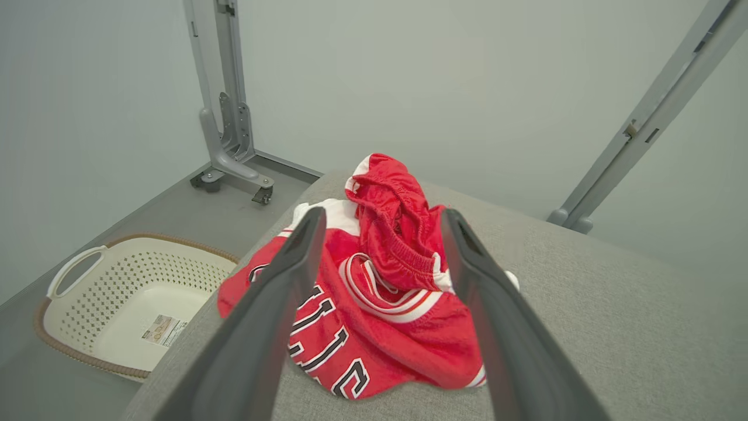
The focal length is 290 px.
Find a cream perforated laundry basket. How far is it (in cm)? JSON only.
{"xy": [122, 298], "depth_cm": 58.8}
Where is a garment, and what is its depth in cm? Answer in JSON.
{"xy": [385, 292], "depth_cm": 27.2}
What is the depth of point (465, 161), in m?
0.768
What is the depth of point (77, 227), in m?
0.590
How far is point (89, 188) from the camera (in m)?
0.587
